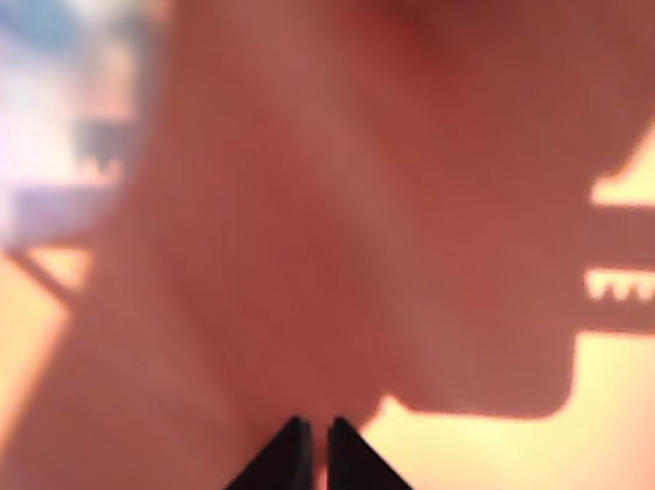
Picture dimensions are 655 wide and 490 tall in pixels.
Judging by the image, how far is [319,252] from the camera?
17.1cm

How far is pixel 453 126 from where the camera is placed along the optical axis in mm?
163

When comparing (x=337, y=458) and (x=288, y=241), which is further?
(x=288, y=241)

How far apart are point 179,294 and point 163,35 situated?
4.8 centimetres

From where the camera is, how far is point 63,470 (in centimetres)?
18.5

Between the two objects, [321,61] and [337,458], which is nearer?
[337,458]

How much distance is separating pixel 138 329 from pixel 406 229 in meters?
0.055

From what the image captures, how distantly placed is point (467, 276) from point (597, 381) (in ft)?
0.103

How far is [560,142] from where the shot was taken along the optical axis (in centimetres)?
16.3

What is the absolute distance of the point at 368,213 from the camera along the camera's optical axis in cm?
16.8

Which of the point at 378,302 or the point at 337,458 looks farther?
the point at 378,302

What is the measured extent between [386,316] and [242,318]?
27 mm

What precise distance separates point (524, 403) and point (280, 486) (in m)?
0.080

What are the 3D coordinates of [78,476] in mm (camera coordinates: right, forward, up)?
(-50, 185, -47)

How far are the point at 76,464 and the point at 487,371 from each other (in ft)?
0.275

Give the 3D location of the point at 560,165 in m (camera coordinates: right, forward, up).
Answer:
(0.041, 0.164, 0.014)

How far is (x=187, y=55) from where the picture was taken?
6.45 inches

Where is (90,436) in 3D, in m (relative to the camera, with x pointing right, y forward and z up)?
(-0.047, 0.183, -0.038)

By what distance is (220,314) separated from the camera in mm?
175

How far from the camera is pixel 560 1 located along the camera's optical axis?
157 millimetres

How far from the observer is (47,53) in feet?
0.542
